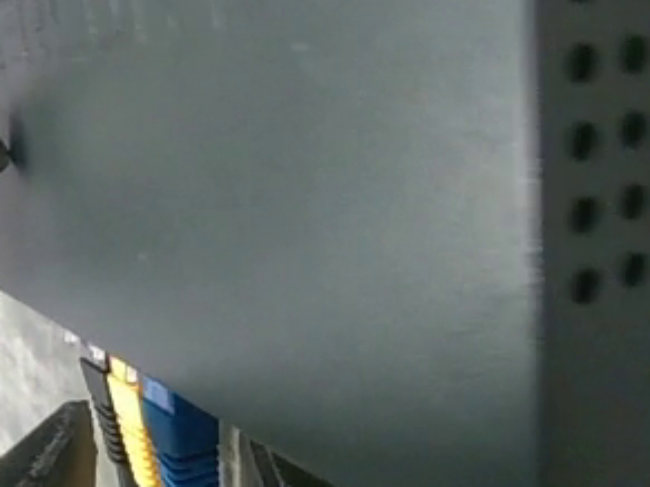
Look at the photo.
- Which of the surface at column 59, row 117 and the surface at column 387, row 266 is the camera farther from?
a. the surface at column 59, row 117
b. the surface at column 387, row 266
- a. the surface at column 59, row 117
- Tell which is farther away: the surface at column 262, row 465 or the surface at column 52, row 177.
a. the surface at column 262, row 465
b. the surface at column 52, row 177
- b. the surface at column 52, row 177
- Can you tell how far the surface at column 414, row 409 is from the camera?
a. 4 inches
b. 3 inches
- b. 3 inches
